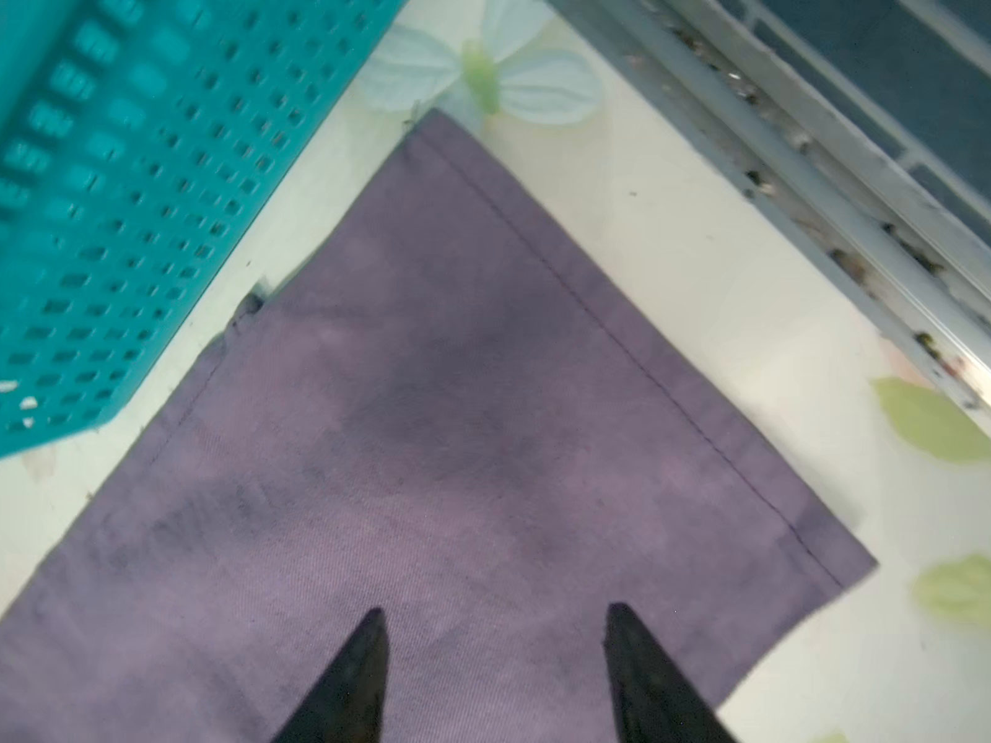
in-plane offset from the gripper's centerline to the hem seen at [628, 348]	2.1 in right, 1.1 in up
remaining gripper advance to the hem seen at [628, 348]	3.4 in
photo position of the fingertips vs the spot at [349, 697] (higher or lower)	higher
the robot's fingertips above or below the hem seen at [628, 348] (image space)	below
